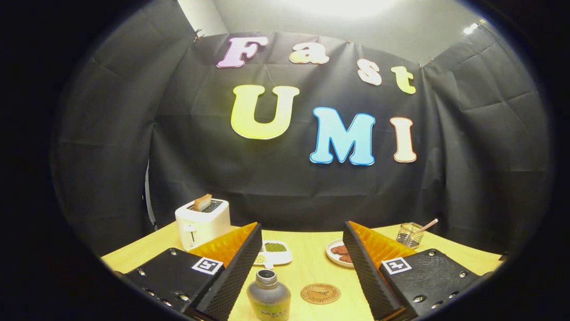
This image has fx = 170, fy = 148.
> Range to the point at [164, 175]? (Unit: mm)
668 mm.
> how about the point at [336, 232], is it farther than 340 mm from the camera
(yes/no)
Yes.
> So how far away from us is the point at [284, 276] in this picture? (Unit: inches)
12.3 in.
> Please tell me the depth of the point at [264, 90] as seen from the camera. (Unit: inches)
28.5 in.
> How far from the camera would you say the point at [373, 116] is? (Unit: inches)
29.3 in.
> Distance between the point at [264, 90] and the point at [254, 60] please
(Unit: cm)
25.5 cm.
